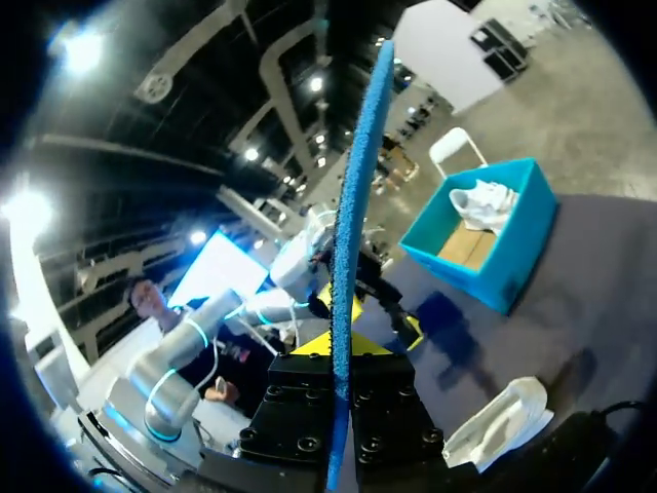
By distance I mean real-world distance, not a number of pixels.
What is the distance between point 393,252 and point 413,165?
2.660 meters

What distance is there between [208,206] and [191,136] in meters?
2.574

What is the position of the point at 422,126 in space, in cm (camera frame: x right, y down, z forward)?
(258.4, -408.8, 584.3)

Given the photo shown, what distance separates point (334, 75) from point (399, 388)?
828.5 centimetres

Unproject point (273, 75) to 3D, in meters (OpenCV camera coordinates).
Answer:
(-1.834, -4.681, 4.070)

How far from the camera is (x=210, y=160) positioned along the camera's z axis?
15.777 ft

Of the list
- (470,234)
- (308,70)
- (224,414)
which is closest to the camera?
(470,234)

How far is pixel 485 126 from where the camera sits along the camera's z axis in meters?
2.649

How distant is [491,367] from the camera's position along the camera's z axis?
0.282 meters

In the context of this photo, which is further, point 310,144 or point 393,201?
point 310,144

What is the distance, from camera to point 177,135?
3.301m

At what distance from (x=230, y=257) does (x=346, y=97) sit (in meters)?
6.931

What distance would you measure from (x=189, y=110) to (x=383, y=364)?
5.582 m

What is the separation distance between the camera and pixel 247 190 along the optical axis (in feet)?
21.535

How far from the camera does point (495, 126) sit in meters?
2.326

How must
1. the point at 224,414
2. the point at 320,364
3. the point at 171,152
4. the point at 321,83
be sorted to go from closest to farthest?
the point at 320,364, the point at 224,414, the point at 171,152, the point at 321,83

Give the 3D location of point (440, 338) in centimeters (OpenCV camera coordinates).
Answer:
(23.2, 20.3, 44.6)

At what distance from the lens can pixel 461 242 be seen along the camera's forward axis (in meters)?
0.594

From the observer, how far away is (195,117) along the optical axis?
3.387 metres

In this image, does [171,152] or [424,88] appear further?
[424,88]

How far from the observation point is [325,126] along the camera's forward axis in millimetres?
6654

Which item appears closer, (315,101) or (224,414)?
(224,414)

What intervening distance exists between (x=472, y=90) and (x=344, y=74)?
428.0 centimetres
